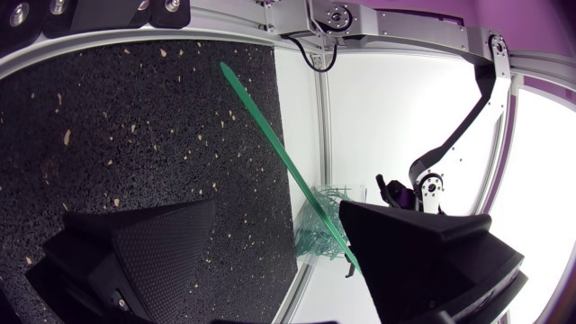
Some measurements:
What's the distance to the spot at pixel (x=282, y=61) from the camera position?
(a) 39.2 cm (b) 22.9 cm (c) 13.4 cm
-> (a) 39.2 cm
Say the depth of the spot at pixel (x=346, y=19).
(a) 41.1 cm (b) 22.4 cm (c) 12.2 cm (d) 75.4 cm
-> (b) 22.4 cm
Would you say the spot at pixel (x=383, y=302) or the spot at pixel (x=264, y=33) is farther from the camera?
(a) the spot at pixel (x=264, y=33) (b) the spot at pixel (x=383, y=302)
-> (a) the spot at pixel (x=264, y=33)
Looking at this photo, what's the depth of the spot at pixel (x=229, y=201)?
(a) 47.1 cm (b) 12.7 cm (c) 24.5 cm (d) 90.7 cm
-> (c) 24.5 cm
